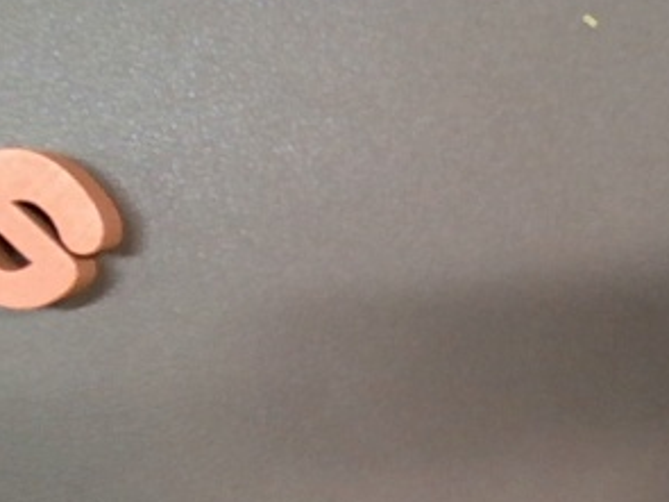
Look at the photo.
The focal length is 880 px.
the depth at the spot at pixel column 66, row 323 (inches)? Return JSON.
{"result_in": 6.1}
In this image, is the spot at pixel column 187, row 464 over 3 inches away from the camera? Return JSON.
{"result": true}
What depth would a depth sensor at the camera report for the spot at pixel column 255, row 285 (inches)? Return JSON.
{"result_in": 5.9}
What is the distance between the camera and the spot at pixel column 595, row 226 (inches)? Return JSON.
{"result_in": 5.5}
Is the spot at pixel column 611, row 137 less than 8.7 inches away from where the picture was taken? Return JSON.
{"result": true}
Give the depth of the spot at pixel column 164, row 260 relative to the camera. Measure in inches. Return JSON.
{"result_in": 6.0}
